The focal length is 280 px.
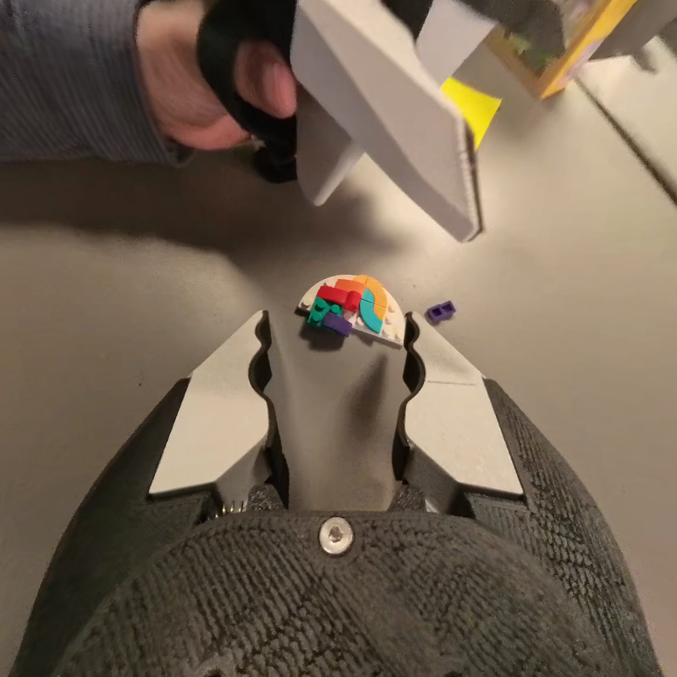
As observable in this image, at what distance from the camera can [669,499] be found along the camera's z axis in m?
0.166

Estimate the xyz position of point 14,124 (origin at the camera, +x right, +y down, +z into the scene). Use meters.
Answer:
(-0.153, -0.101, 0.134)

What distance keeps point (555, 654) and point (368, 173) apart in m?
0.226

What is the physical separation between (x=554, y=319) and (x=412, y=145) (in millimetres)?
181

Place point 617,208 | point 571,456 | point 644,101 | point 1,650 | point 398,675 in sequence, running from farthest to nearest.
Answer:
point 644,101 > point 617,208 > point 571,456 > point 1,650 > point 398,675

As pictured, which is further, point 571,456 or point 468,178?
point 571,456

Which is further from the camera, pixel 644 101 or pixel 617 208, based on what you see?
pixel 644 101

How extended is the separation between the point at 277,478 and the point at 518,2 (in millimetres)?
242

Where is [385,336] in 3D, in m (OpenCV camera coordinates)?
(0.027, -0.001, 0.163)

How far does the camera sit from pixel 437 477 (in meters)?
0.065

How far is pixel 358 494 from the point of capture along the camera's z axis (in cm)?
13.9

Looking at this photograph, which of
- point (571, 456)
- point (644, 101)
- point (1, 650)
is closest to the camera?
point (1, 650)

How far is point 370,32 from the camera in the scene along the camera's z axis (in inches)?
2.46

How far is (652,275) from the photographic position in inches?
8.57

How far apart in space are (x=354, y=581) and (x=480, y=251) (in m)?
0.204

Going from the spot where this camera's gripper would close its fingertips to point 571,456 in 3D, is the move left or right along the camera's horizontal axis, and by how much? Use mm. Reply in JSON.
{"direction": "right", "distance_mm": 134}

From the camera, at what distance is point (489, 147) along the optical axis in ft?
0.750

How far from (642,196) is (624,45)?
0.209m

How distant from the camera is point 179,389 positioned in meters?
0.087

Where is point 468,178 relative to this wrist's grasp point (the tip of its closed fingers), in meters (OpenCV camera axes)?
(0.030, -0.023, -0.087)

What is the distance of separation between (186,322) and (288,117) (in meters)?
0.105

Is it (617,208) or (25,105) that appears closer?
(25,105)

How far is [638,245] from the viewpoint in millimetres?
225

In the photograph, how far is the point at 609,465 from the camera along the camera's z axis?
0.543 ft

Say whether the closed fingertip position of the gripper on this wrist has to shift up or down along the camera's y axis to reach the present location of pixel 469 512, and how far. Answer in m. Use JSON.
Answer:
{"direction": "down", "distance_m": 0.049}

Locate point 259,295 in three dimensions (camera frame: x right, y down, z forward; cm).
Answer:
(-4.4, -2.4, 16.0)

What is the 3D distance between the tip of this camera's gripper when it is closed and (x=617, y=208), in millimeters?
261
